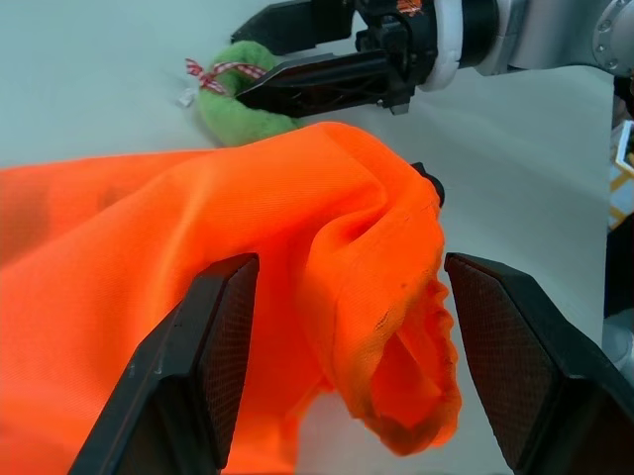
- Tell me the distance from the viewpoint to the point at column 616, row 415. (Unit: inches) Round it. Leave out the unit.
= 2
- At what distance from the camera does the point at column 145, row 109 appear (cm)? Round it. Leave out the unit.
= 20
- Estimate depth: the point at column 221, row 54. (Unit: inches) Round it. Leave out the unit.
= 8
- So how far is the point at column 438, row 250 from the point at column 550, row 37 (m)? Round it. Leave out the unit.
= 0.17
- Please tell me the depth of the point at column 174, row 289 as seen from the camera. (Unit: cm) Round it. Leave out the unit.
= 9
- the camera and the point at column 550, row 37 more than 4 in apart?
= Yes.
